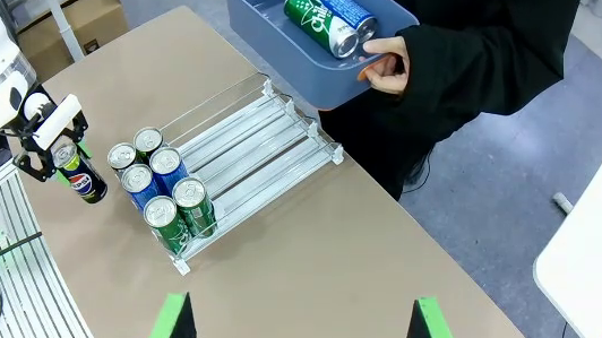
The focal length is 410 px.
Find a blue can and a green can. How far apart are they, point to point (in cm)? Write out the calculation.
Blue can: pixel (138, 179), depth ≈ 61.1 cm
Green can: pixel (303, 7), depth ≈ 60.1 cm
Gap in the image plane ≈ 37.7 cm
Depth gap = 61.1 - 60.1 = 1.0 cm
Straight-line distance = √(gap in the image plane² + depth gap²) = √(37.7² + 1.0²) = 37.7 cm
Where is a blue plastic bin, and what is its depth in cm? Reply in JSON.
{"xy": [326, 80], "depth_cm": 53.3}
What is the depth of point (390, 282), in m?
0.684
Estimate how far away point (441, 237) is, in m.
1.678
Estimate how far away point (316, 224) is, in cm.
73.5
